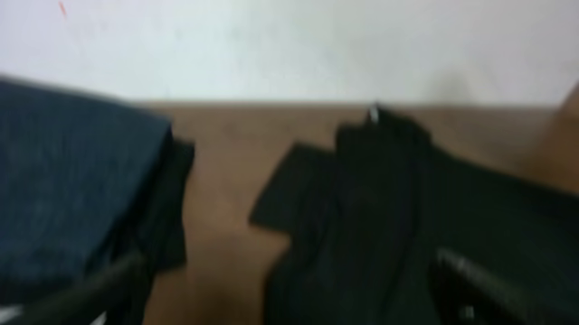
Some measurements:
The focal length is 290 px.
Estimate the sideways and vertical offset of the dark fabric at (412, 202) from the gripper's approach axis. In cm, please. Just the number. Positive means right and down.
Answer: (19.3, 18.9)
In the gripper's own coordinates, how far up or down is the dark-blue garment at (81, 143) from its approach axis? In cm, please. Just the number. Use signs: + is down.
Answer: 4.4
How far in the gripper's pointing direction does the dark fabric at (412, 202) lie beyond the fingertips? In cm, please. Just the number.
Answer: 32.0
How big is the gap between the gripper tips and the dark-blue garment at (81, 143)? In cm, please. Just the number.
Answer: 30.7
